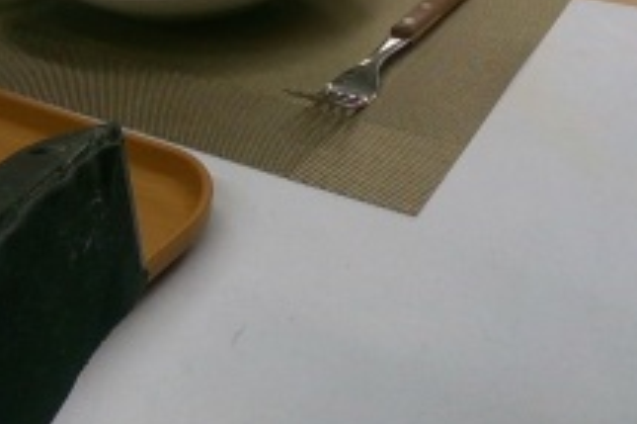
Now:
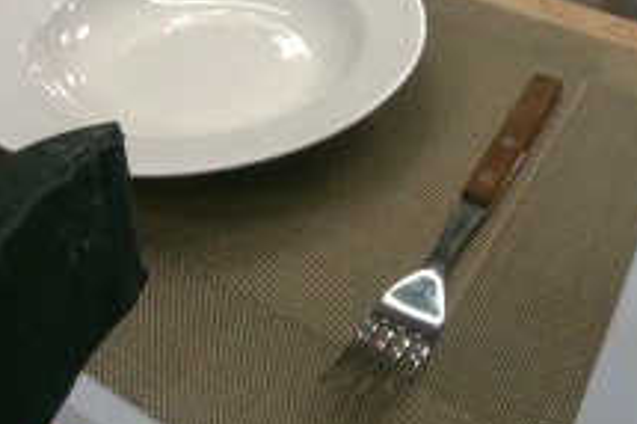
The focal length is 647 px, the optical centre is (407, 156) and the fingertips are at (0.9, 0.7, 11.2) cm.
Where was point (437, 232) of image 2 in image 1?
[372, 49]
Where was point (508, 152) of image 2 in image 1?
[427, 11]
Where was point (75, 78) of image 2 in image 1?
out of view
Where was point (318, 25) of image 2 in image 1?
out of view
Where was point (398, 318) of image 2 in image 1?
[344, 88]
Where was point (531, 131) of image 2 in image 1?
[446, 6]
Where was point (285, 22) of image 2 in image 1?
out of view
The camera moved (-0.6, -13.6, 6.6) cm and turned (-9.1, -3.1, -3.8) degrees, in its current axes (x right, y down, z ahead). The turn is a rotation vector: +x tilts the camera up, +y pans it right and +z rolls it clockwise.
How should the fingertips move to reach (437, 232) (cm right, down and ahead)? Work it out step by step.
Match in image 1: (372, 49)
Lens distortion: small
With the camera's turn undone = (372, 49) rotated by (9.1, 3.1, 3.8) degrees = (417, -61)
Shift in y = -61 − 232 = -293 px
Pixels from centre = -61 − 156 = -217 px
Depth = (focal length × move down − pixels from centre × move ahead) / shift = (647 × (-13.6) − (-217) × 6.6) / (-293) = (-8799.2 − (-1432.2)) / (-293) = -7367 / (-293) = 25.1 cm
Right of the camera = (x − centre x) × depth / focal length = (437 − 407) × 25.1 / 647 = 1.2 cm
Down from the camera = (y − centre y) × depth / focal length = (232 − 156) × 25.1 / 647 = 2.9 cm
From the fingertips = (right, down, depth) − fingertips = (1.2, 2.9, 25.1) − (0.9, 0.7, 11.2) = (0.3, 2.2, 13.9) cm
Between the fingers? no
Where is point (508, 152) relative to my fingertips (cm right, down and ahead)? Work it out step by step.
Match in image 1: (427, 11)
Lens distortion: small
With the camera's turn undone = (427, 11) rotated by (9.1, 3.1, 3.8) degrees = (478, -100)
Shift in y = -100 − 152 = -252 px
Pixels from centre = -100 − 156 = -256 px
Depth = (focal length × move down − pixels from centre × move ahead) / shift = (647 × (-13.6) − (-256) × 6.6) / (-252) = (-8799.2 − (-1689.6)) / (-252) = -7109.6 / (-252) = 28.2 cm
Right of the camera = (x − centre x) × depth / focal length = (508 − 407) × 28.2 / 647 = 4.4 cm
Down from the camera = (y − centre y) × depth / focal length = (152 − 156) × 28.2 / 647 = -0.2 cm
From the fingertips = (right, down, depth) − fingertips = (4.4, -0.2, 28.2) − (0.9, 0.7, 11.2) = (3.5, -0.9, 17.0) cm
Between the fingers? no
